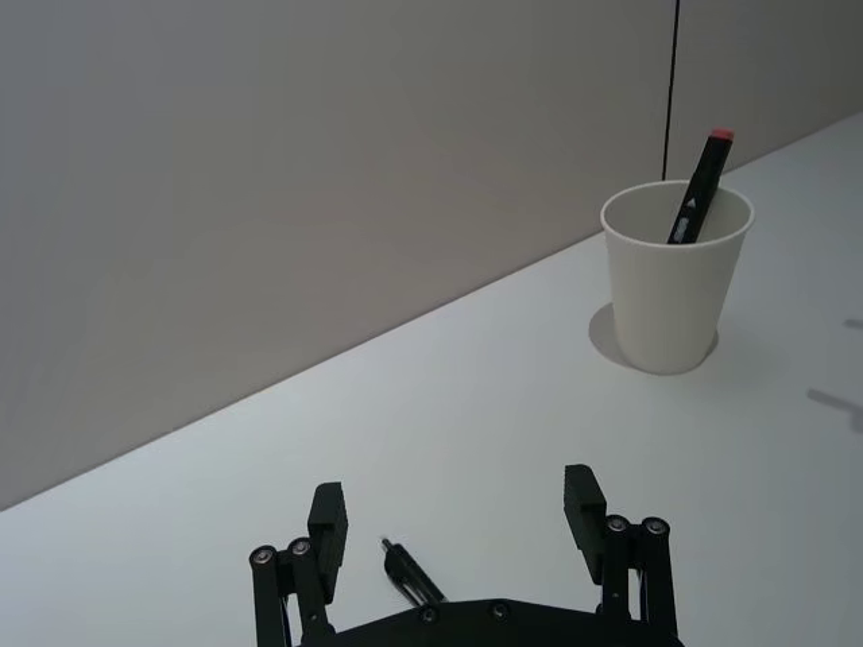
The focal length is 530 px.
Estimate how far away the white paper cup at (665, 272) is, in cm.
32.5
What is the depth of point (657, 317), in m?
0.332
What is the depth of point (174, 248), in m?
0.347
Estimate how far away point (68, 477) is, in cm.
37.9
